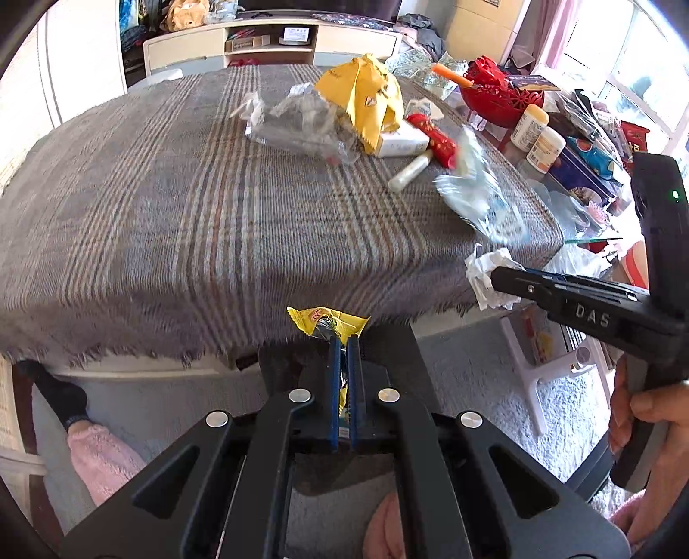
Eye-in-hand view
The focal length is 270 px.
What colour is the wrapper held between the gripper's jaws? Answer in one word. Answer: Yellow
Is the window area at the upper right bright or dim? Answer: The window area at the upper right is very bright and looks washed out.
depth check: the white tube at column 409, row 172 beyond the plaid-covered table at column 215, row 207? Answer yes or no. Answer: yes
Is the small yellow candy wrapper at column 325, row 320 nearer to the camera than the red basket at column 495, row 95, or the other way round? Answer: It's the small yellow candy wrapper.
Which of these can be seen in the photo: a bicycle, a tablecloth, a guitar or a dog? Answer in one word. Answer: Tablecloth
